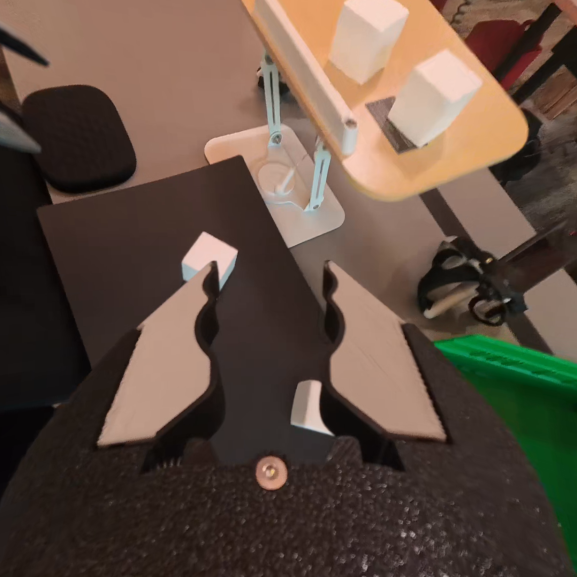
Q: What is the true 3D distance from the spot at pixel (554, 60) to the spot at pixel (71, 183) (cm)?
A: 217.9 centimeters
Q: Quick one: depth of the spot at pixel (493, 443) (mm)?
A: 63 millimeters
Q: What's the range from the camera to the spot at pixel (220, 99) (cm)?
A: 50.1 centimeters
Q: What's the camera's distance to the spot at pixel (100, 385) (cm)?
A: 6.9 centimeters
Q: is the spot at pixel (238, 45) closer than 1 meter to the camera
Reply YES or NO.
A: YES
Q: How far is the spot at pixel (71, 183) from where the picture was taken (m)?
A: 0.370 meters
